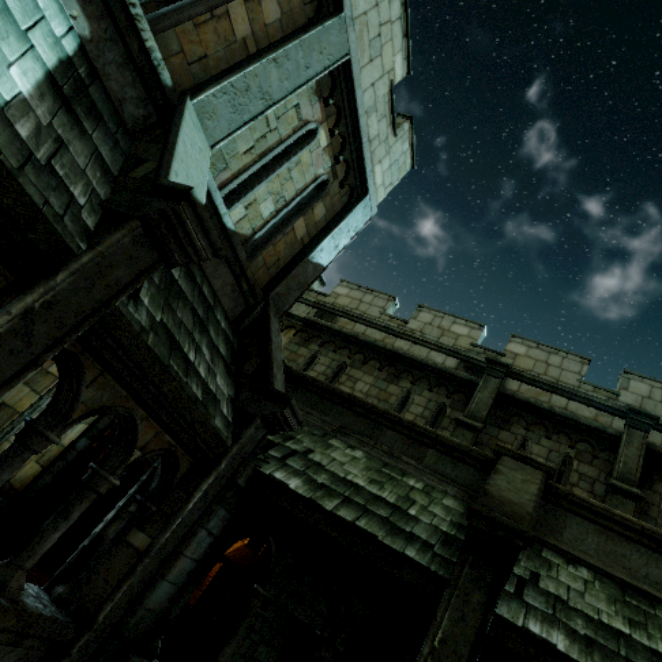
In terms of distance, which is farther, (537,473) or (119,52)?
(537,473)

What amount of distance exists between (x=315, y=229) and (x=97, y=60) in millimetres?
4450

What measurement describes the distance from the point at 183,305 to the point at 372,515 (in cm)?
355

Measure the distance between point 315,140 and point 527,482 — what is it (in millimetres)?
6482

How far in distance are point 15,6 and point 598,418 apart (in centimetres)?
1194

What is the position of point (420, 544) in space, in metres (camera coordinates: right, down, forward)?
(1.12, 2.64, 5.26)

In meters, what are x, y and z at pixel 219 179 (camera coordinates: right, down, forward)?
(-1.52, -2.12, 6.31)

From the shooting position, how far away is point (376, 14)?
25.0ft

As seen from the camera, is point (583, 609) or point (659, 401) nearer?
point (583, 609)

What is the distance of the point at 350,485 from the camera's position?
6.19 m

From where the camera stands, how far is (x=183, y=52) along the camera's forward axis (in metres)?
5.32

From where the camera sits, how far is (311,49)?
21.6 feet

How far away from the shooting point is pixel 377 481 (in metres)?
6.42

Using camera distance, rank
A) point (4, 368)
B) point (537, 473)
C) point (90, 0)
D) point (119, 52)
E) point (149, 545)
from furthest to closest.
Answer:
1. point (537, 473)
2. point (149, 545)
3. point (119, 52)
4. point (90, 0)
5. point (4, 368)

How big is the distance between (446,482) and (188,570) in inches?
151

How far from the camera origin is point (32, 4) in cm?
367

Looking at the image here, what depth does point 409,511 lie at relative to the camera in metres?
5.85

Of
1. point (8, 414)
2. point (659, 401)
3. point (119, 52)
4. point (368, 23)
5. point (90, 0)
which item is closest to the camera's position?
point (90, 0)

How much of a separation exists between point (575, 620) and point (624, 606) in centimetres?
90

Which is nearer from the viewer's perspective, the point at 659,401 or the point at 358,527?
the point at 358,527

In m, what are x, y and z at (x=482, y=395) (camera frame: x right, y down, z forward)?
(4.00, 1.70, 11.06)

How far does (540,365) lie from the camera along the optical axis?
11358 mm

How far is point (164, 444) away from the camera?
17.6 feet
